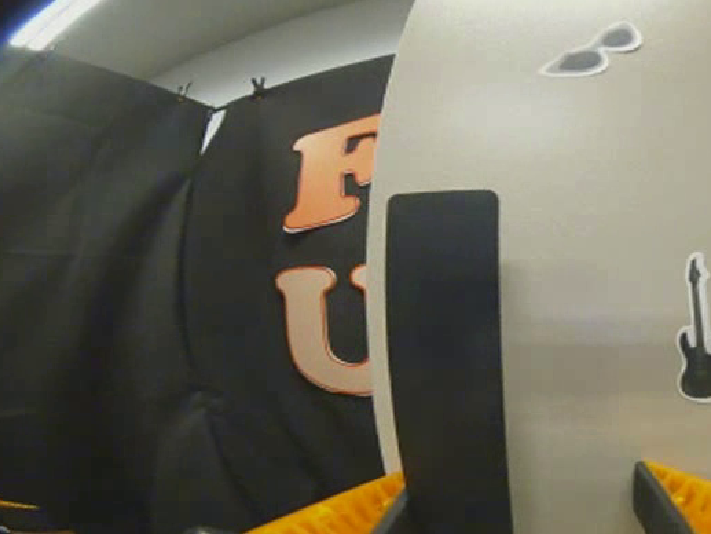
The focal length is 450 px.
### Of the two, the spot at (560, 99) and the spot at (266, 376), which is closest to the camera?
the spot at (560, 99)

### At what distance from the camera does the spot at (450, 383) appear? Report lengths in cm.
around 11.7 cm

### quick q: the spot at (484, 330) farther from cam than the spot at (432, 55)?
no

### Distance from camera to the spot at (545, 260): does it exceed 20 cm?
no

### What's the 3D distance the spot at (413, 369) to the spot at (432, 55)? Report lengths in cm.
around 15.9 cm

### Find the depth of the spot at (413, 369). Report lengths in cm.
around 12.1 cm

